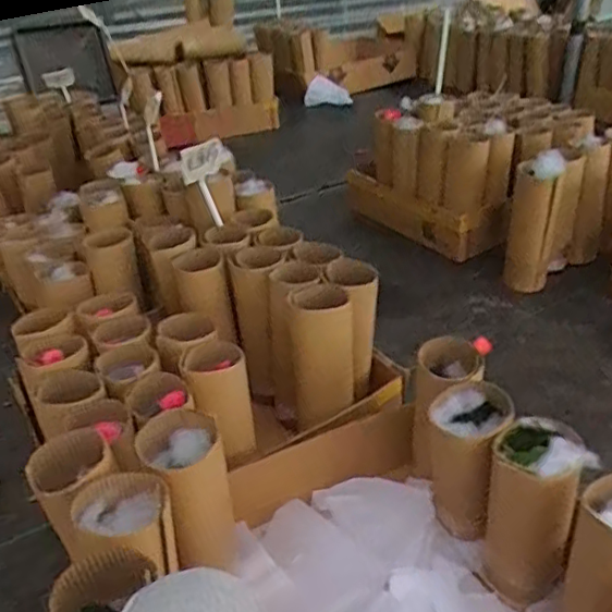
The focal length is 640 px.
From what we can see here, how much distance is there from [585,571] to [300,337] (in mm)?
567

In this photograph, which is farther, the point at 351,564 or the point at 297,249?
the point at 297,249

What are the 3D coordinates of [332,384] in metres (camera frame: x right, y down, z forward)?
(0.047, 0.139, 1.128)

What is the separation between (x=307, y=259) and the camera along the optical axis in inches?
45.03

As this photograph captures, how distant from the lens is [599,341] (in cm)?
133.5

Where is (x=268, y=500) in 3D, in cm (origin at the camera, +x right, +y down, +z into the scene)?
(-5.8, 29.8, 97.8)

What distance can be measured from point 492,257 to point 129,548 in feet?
4.371

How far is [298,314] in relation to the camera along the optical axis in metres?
1.069

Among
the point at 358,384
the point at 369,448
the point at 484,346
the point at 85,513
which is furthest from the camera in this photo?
the point at 484,346

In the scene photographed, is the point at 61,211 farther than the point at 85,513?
Yes

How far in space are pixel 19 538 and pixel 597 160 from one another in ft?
4.498

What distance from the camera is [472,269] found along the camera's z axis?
1.635 m

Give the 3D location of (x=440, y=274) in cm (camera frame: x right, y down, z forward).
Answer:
(33.5, -7.7, 159.2)

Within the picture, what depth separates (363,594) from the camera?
805 millimetres

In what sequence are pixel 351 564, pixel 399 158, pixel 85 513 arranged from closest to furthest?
pixel 85 513 < pixel 351 564 < pixel 399 158

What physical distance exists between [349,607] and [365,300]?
0.468m

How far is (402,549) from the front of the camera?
84.4 centimetres

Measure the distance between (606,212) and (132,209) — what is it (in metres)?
1.103

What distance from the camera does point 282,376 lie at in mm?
1197

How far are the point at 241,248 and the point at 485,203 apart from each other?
2.411 ft

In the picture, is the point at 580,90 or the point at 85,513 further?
the point at 580,90

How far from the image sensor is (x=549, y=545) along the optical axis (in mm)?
728

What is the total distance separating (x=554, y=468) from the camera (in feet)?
2.316
